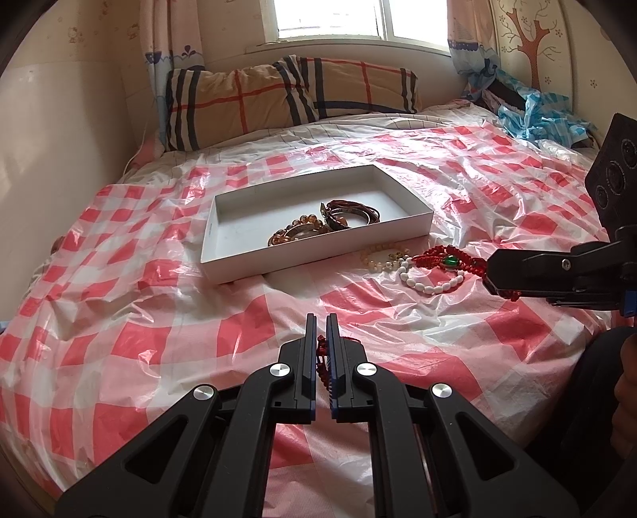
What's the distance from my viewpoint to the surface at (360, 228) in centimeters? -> 27.0 cm.
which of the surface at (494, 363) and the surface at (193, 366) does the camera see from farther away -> The surface at (193, 366).
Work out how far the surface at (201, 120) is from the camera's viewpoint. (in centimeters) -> 78.4 cm.
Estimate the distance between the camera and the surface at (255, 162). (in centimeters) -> 65.6 cm.
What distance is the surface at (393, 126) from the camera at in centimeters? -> 78.6 cm.
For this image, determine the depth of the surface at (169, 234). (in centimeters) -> 34.3 cm.
